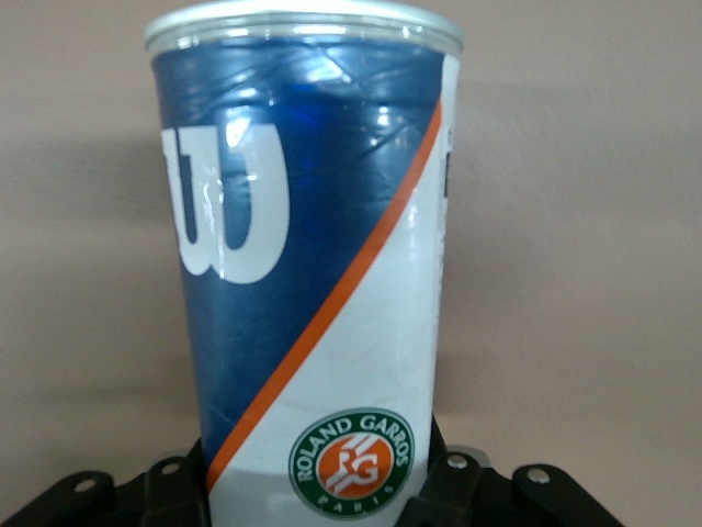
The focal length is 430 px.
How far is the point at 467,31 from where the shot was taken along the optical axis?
5.68 inches

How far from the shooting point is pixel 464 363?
175 millimetres

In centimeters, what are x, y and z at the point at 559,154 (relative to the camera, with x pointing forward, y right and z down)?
(15.4, 7.5, -4.0)

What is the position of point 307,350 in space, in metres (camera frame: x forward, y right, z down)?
(0.085, -0.009, 0.017)

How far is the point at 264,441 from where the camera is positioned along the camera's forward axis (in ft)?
0.301

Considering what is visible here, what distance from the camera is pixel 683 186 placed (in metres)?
0.156

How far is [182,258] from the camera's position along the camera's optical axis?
0.300 ft

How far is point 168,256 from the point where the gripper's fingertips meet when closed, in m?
0.088

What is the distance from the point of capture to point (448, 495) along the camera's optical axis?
95 mm

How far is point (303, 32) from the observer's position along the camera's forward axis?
7.0cm

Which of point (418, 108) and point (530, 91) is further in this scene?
point (530, 91)

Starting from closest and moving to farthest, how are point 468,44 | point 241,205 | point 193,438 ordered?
1. point 241,205
2. point 468,44
3. point 193,438

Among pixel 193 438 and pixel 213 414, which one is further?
pixel 193 438

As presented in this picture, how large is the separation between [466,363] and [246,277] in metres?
0.121

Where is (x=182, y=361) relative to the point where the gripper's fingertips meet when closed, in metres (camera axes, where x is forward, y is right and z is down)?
(0.013, -0.061, -0.019)

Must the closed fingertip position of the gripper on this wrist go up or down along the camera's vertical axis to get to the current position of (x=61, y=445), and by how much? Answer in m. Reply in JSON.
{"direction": "down", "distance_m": 0.021}

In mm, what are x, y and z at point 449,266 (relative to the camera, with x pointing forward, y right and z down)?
(165, 37, 0)

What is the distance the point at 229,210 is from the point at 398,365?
0.155 ft

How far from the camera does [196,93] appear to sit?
76mm

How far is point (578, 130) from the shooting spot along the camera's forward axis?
15.2 cm

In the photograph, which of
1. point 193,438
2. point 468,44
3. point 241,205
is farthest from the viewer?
point 193,438

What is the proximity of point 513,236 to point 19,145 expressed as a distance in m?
0.189

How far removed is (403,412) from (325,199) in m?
0.051

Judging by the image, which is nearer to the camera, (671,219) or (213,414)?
(213,414)

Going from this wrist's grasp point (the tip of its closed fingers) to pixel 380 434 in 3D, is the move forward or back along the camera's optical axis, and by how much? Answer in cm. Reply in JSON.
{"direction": "back", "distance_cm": 7.0}

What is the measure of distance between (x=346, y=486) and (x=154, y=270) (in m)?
0.116

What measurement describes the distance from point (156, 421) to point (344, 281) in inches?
5.80
